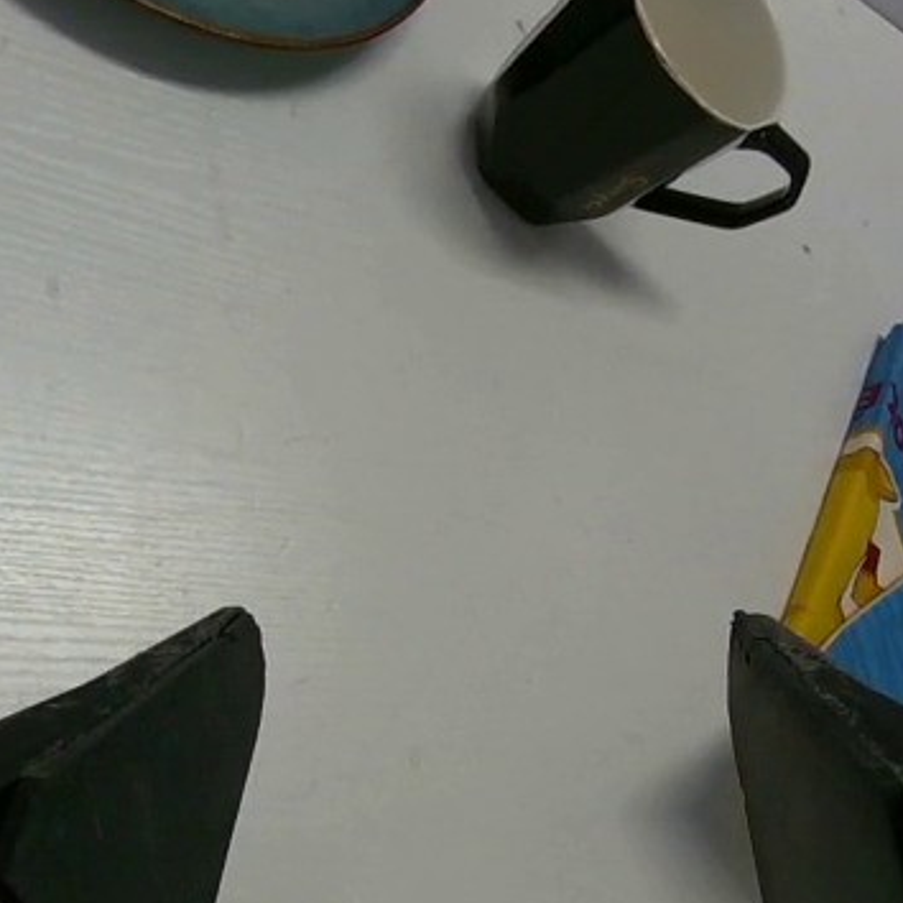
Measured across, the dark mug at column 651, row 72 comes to 120 millimeters.
